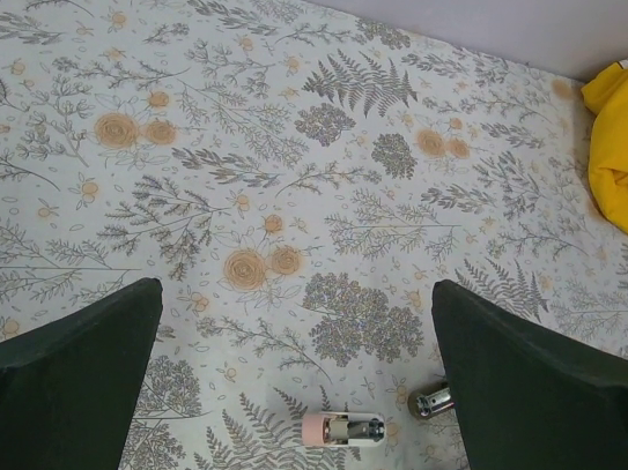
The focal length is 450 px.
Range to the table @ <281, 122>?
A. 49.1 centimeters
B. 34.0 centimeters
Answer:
A
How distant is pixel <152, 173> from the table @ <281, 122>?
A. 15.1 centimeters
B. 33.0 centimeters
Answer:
A
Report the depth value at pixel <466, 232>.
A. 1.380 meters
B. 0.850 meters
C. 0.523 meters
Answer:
C
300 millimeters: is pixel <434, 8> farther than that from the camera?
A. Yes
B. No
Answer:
A
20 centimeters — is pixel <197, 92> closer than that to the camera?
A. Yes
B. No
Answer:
B
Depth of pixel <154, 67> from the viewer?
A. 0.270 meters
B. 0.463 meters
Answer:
B
